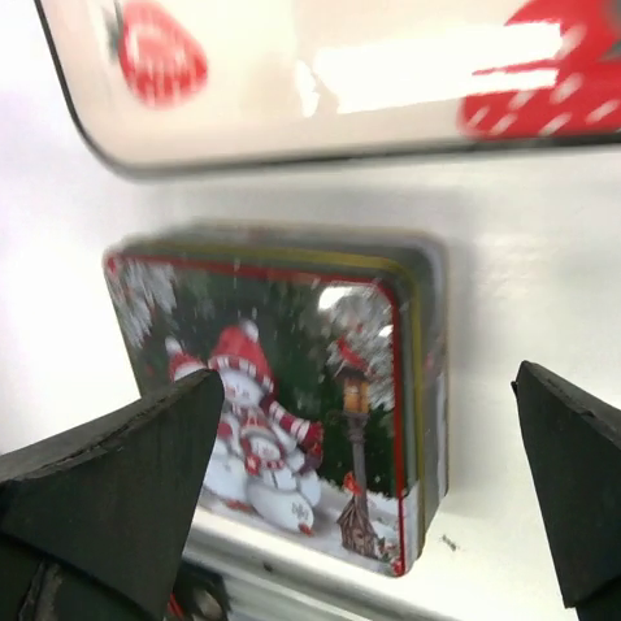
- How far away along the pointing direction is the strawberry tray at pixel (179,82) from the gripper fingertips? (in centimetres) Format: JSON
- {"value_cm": 17.4}
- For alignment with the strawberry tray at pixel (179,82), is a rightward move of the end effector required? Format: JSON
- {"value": false}
